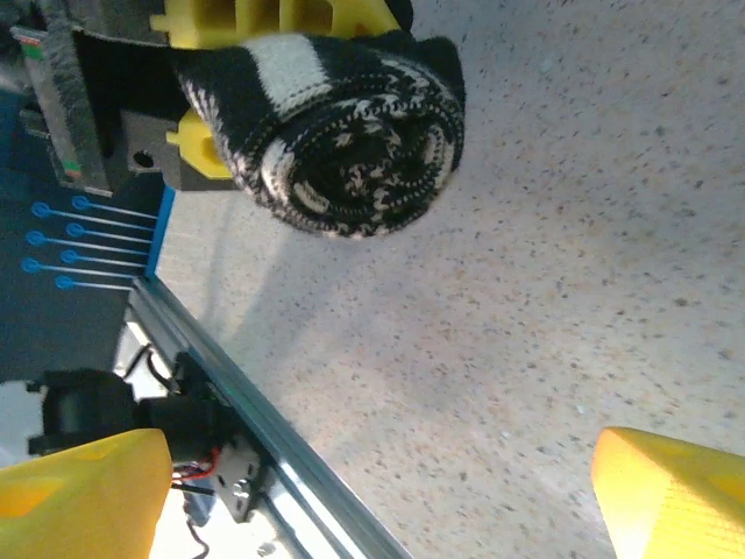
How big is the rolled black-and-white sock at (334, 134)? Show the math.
Actual size: about 5.5 cm
Edges: (215, 140), (463, 128)
Size in pixels = sqrt((463 - 215)^2 + (140 - 128)^2) = 248 px
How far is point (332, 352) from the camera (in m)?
0.333
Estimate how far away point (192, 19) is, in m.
0.107
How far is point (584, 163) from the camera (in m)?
0.217
